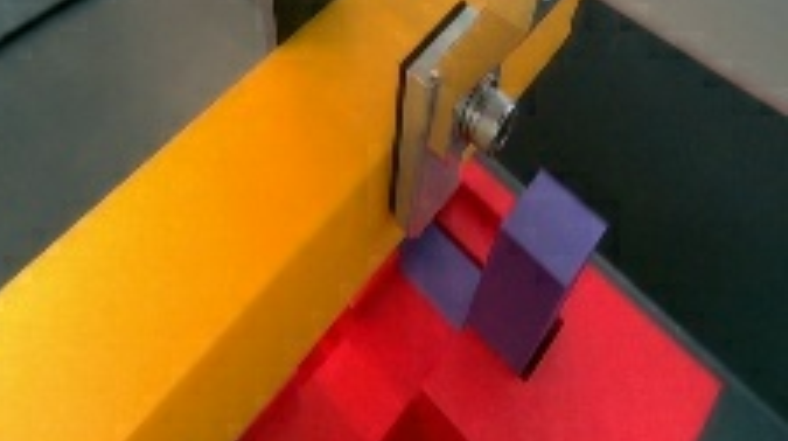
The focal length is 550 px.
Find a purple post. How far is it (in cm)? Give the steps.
Pixel: (541, 250)
Endpoints: (492, 251), (568, 293)
Size in the image = √((568 − 492)² + (293 − 251)²) = 87 px
Real size ≈ 3.1 cm
Depth = focal length × real size / size in the image = 550 × 3.1 / 87 = 19.6 cm
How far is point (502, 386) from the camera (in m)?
0.24
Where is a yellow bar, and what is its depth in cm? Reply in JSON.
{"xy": [78, 407], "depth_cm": 9.2}
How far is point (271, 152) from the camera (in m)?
0.12
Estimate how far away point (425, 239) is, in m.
0.28
